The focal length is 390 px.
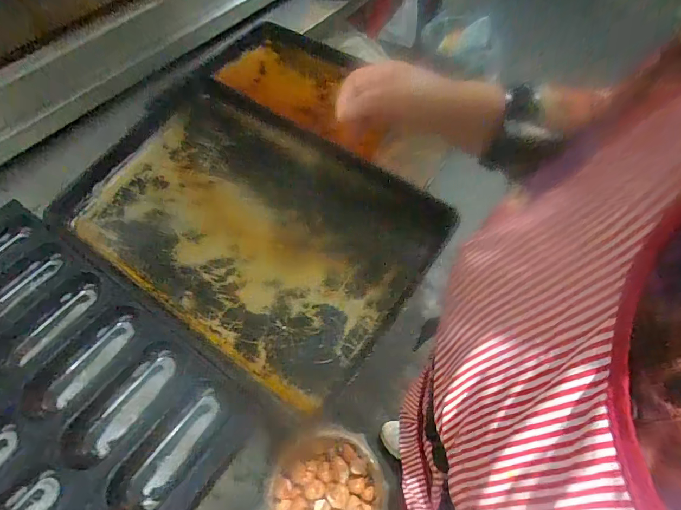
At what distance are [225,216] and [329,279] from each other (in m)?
0.222

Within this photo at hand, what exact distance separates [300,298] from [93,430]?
332 mm

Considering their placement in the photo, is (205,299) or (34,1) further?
(34,1)

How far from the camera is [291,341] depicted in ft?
1.975

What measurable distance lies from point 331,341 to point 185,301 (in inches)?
9.82

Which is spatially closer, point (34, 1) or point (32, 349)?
point (32, 349)

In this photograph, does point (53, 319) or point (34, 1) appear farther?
point (34, 1)

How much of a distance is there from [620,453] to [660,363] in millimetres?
44

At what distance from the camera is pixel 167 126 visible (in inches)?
30.72

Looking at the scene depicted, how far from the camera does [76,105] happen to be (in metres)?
0.897

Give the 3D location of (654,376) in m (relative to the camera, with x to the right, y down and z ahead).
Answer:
(0.134, 0.052, 0.167)

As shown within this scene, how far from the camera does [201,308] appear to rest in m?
0.632

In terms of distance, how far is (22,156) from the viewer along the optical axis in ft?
2.828

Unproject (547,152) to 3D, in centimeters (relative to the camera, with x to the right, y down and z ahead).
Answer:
(22.2, -11.0, 41.9)

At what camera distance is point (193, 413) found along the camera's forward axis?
1.785 ft

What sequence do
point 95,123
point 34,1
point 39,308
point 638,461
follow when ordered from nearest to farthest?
point 638,461
point 39,308
point 34,1
point 95,123

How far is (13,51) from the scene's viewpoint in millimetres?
763

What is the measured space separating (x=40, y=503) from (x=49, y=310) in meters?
0.269

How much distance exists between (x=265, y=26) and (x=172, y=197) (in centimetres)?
63.1

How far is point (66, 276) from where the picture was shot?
0.632 metres

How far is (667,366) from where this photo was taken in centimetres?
16.4

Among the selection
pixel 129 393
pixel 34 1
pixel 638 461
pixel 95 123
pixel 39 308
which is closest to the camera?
pixel 638 461

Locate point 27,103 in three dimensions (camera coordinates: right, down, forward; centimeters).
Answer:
(-66.1, -32.1, 82.5)
